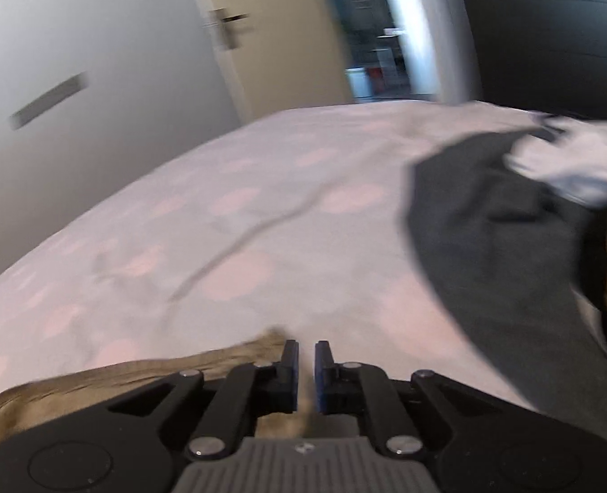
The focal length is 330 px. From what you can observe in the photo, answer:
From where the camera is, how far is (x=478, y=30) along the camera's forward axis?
115.0 centimetres

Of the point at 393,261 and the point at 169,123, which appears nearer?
the point at 393,261

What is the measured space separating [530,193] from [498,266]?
0.082 meters

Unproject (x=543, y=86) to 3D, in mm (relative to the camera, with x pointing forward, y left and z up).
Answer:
(1047, -1012, 705)

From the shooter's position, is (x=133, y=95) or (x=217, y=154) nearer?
(x=217, y=154)

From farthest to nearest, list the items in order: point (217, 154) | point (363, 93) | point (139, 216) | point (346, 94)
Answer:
point (363, 93) > point (346, 94) > point (217, 154) > point (139, 216)

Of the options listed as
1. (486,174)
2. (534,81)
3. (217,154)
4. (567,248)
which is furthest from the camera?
(534,81)

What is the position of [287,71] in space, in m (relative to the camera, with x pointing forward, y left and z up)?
(1.746, 0.094, 1.003)

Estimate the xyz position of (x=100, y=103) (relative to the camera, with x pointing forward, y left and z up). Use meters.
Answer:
(1.367, 1.019, 0.736)

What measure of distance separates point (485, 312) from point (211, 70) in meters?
1.828

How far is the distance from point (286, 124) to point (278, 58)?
1.153 metres

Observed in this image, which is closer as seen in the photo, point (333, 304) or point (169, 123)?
point (333, 304)

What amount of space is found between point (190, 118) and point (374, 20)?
2895mm

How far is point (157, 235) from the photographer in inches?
17.87

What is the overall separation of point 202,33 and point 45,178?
1.107 meters

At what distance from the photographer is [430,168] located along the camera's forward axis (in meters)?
0.297

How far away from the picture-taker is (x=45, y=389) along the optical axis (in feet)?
0.738

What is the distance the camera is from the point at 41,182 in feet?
4.261

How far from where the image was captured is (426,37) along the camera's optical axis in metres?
1.366

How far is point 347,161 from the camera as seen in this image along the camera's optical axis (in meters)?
0.455

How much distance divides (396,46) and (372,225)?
382.9 cm

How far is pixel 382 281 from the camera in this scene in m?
0.236

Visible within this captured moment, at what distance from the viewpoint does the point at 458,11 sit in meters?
1.166
